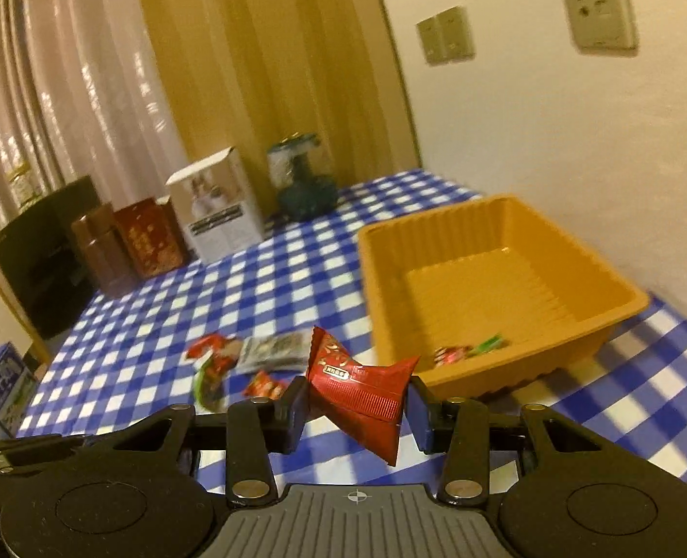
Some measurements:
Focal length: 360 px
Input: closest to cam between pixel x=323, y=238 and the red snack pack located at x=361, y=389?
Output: the red snack pack located at x=361, y=389
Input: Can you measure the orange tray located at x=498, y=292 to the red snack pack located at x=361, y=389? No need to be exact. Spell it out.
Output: eleven inches
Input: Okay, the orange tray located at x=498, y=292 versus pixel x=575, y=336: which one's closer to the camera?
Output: pixel x=575, y=336
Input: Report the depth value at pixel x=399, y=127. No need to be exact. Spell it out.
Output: thirty-one inches
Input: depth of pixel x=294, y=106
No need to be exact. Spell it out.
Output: twenty-eight inches
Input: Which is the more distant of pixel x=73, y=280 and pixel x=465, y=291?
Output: pixel x=73, y=280
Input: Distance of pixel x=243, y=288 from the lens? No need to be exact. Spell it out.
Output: twenty-two inches
